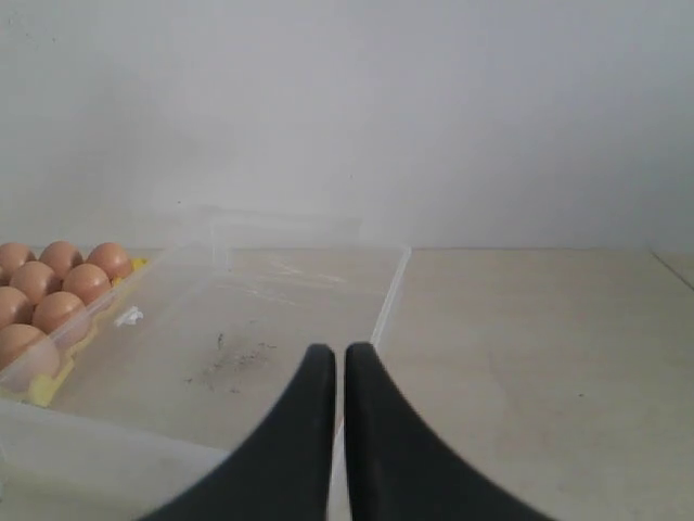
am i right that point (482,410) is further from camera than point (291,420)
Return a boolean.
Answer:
true
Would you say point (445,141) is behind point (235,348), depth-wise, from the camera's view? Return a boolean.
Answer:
true
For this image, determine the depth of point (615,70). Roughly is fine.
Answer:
approximately 0.59 m
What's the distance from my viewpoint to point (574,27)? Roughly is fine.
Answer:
approximately 0.57 m
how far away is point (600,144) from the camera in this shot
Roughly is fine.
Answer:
approximately 0.63 m
